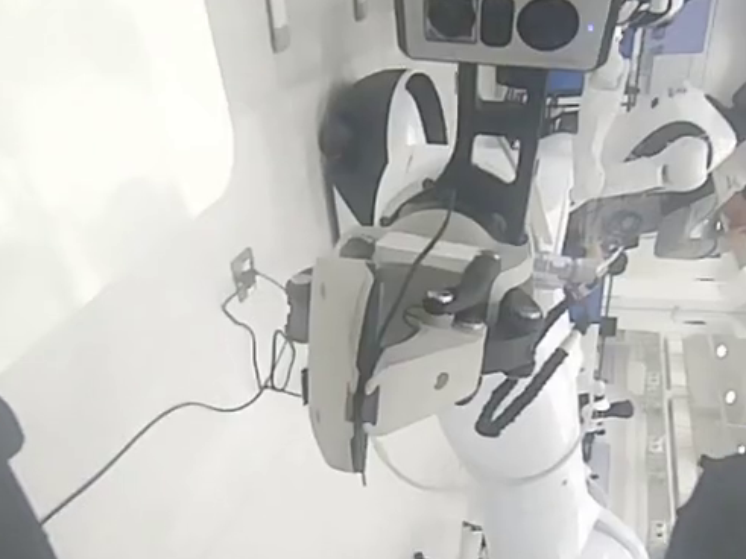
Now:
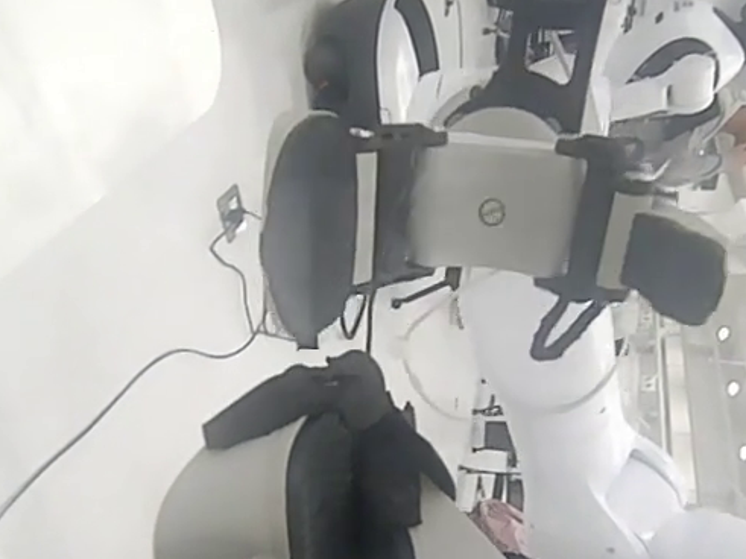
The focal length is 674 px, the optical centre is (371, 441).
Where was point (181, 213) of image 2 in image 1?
[197, 275]
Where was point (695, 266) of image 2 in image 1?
moved
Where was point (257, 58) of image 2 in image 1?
[276, 132]
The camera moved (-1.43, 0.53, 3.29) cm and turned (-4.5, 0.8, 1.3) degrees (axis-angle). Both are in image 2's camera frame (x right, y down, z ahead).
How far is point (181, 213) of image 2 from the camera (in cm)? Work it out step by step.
Same point in image 1: (197, 275)
Lens distortion: small
Without the rotation = (197, 275) rotated by (4.5, -0.8, -1.3) degrees = (178, 221)
Disparity in y = 221 - 213 = 8 px, too small to triangulate
Depth ~ 166.0 cm
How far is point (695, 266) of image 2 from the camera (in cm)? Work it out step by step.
Same point in image 1: it moved, so can't triangulate
Depth ~ 18.9 cm
